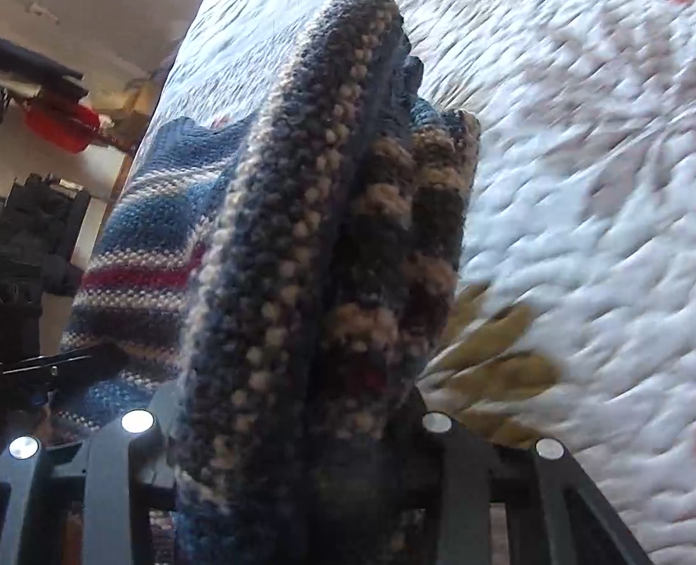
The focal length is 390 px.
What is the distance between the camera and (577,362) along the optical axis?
175 mm

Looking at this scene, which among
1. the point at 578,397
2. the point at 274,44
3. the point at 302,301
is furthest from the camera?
the point at 274,44

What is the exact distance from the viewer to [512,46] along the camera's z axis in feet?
0.863

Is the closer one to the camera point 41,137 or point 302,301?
point 302,301

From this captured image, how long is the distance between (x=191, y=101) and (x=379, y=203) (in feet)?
2.914

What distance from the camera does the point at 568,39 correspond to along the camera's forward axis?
0.226m

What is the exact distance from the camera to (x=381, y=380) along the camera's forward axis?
0.076 meters

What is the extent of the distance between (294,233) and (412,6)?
17.37 inches

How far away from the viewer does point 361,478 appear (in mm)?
74

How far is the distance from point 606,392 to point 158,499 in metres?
0.196

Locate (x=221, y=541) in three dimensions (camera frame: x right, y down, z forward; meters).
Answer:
(-0.023, 0.053, 0.063)

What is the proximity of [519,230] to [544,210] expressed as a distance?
20 mm

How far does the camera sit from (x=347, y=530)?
0.074m

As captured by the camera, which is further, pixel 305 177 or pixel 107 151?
pixel 107 151

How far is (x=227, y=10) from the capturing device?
84.9 centimetres

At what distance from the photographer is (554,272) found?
0.649 feet

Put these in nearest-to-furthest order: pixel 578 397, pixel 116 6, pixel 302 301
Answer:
pixel 302 301
pixel 578 397
pixel 116 6

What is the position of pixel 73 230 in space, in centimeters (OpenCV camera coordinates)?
(-130.4, -23.4, 152.7)

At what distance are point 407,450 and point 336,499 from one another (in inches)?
0.80

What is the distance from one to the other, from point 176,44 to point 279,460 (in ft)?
9.144

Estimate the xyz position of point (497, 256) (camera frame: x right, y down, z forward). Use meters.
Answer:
(0.091, -0.014, 0.226)

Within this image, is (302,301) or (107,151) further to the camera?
(107,151)

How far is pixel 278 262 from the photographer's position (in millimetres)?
67
